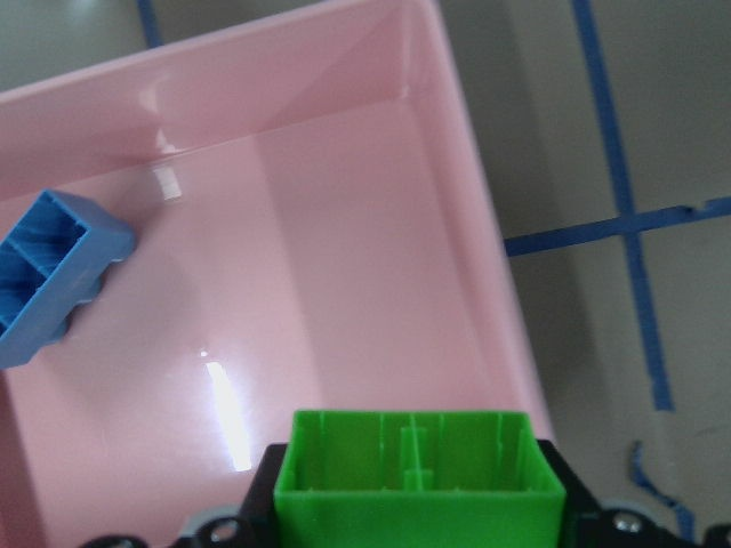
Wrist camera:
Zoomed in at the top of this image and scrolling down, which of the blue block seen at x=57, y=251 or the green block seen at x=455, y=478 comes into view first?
the blue block
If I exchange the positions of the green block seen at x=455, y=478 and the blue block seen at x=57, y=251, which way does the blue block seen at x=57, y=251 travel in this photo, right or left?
right
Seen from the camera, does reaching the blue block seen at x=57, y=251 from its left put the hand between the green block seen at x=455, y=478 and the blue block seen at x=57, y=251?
no
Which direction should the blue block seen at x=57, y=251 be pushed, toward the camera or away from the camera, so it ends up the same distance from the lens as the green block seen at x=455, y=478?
toward the camera
